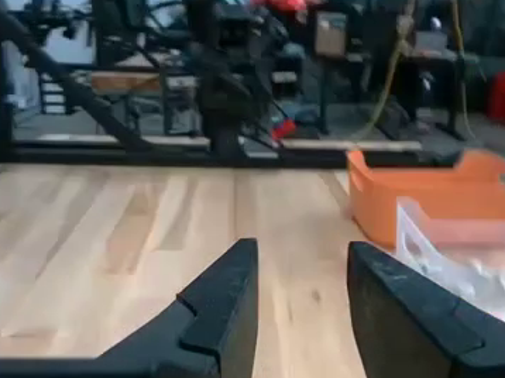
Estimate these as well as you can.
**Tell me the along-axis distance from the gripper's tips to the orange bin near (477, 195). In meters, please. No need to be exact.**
0.36 meters

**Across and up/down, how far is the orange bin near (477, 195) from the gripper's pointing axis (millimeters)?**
right: 212 millimeters / down: 123 millimeters

